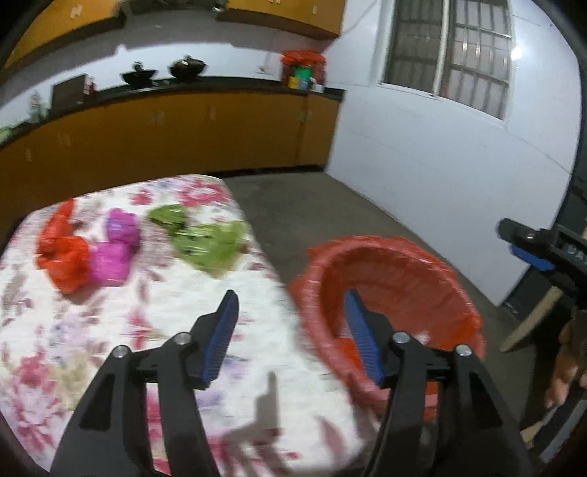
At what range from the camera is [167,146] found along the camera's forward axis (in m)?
1.333

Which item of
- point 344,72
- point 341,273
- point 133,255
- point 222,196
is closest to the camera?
point 133,255

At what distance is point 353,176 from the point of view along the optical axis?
6.196 feet

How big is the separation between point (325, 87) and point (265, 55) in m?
0.693

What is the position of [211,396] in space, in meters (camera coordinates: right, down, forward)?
(-0.066, 0.129, 0.143)

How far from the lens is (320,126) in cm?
184.3

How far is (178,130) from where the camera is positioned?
1309 millimetres

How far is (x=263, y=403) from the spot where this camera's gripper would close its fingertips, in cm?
10.1

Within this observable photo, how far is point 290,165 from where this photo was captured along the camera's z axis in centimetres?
195.7

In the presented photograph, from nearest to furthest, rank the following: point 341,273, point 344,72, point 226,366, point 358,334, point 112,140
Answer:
point 358,334 < point 226,366 < point 341,273 < point 112,140 < point 344,72

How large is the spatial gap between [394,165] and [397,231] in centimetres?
50.1

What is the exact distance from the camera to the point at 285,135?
1751 millimetres

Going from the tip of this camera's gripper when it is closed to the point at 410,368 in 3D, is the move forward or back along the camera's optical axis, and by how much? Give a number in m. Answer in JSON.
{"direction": "back", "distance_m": 0.073}

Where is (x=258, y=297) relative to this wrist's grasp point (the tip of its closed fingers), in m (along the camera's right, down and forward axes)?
(-0.036, 0.028, 0.108)

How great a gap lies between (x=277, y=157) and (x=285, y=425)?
1.919 meters

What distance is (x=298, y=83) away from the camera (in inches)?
69.08

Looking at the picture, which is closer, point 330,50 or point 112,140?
point 112,140

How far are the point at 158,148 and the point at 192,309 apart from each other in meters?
1.553

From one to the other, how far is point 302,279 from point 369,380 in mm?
150

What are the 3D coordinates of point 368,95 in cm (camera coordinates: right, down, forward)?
(63.2, -117.9, 150.1)

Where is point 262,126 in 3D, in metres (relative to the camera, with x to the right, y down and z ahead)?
(-0.229, -0.891, 1.611)

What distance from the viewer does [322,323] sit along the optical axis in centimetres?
21.8

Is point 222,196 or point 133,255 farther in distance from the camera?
point 222,196

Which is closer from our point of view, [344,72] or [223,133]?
[223,133]

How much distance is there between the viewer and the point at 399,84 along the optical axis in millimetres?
1403

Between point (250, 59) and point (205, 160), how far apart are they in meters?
1.158

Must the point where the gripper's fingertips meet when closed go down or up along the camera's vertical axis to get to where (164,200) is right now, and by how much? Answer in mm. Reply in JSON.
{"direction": "up", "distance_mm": 110}
